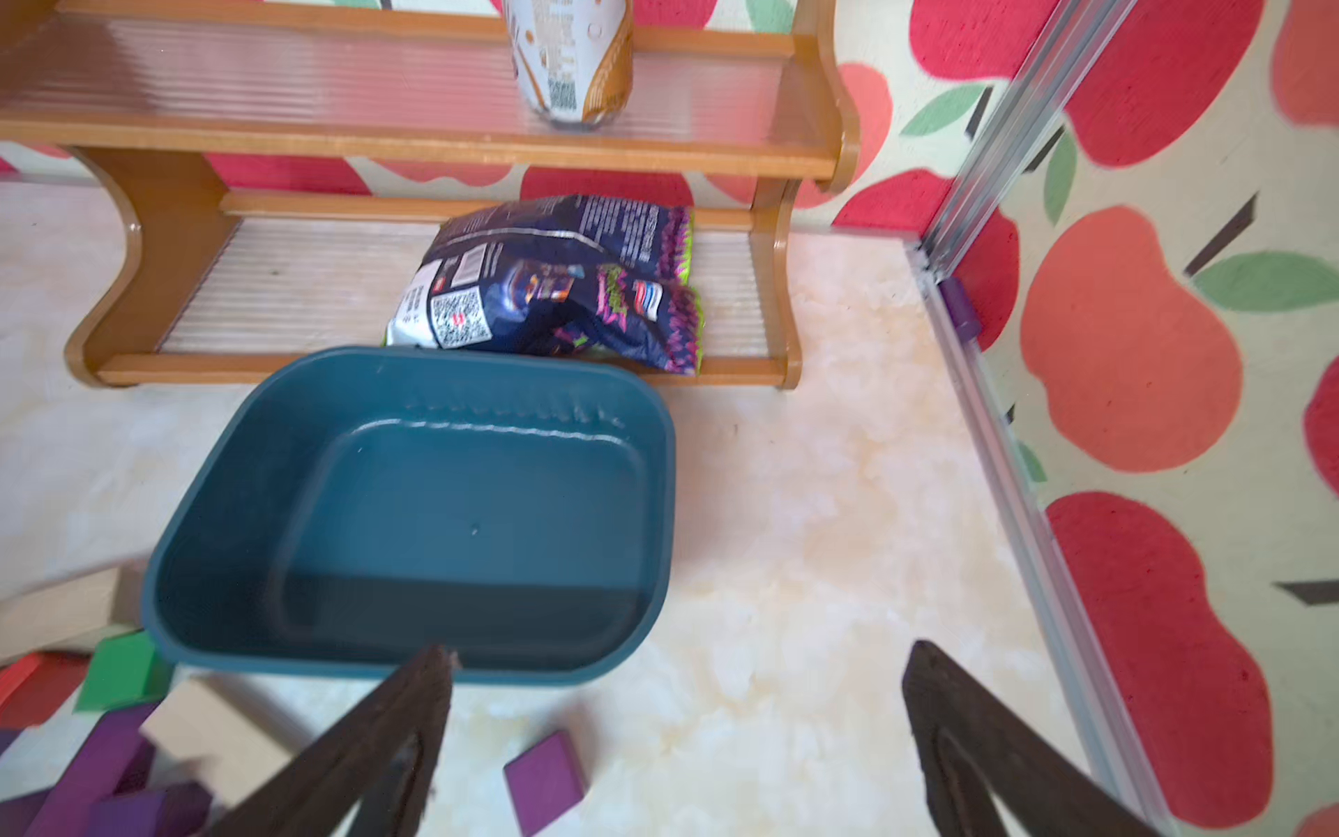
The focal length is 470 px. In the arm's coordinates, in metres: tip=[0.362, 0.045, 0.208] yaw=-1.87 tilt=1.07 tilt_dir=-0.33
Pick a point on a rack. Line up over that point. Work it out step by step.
Rack: at (141, 82)
Where the gripper would land: (650, 720)
Offset right in the image: about -0.296 m
Offset up in the image: about 0.264 m
Image right, in the arm's axes = (cos(yaw), sin(yaw)) = (cos(-1.87), sin(-1.87)) = (-0.295, -0.956)
Image up, in the arm's axes = (-sin(yaw), cos(yaw)) = (0.956, -0.295)
Move = offset right * image right + offset up * image up = -0.296 * (-0.295, -0.956) + 0.264 * (0.956, -0.295) = (0.340, 0.205) m
New position = tip + move = (0.362, 0.045) + (0.340, 0.205) = (0.702, 0.250) m
Length of the move = sqrt(0.340^2 + 0.205^2) = 0.397 m
Lined up to begin with (within 0.02 m)? 0.397 >= 0.02, so no
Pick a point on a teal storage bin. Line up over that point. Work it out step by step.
Teal storage bin: at (420, 498)
Where the gripper would land: (650, 720)
Offset right in the image: about -0.156 m
Offset up in the image: about 0.112 m
Image right, in the arm's axes = (cos(yaw), sin(yaw)) = (cos(-1.87), sin(-1.87)) = (-0.295, -0.956)
Image up, in the arm's axes = (-sin(yaw), cos(yaw)) = (0.956, -0.295)
Move = offset right * image right + offset up * image up = -0.156 * (-0.295, -0.956) + 0.112 * (0.956, -0.295) = (0.153, 0.116) m
New position = tip + move = (0.362, 0.045) + (0.153, 0.116) = (0.515, 0.161) m
Length of the move = sqrt(0.153^2 + 0.116^2) = 0.192 m
Lined up to begin with (within 0.02 m)? 0.192 >= 0.02, so no
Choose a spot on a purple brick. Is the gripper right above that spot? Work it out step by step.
Purple brick: at (546, 782)
Where the gripper would land: (650, 720)
Offset right in the image: about -0.049 m
Offset up in the image: about -0.025 m
Image right, in the arm's axes = (cos(yaw), sin(yaw)) = (cos(-1.87), sin(-1.87)) = (-0.295, -0.956)
Image up, in the arm's axes = (-sin(yaw), cos(yaw)) = (0.956, -0.295)
Move = offset right * image right + offset up * image up = -0.049 * (-0.295, -0.956) + (-0.025) * (0.956, -0.295) = (-0.009, 0.054) m
New position = tip + move = (0.362, 0.045) + (-0.009, 0.054) = (0.353, 0.099) m
Length of the move = sqrt((-0.009)^2 + 0.054^2) = 0.055 m
Lined up (within 0.02 m)? 0.055 >= 0.02, so no
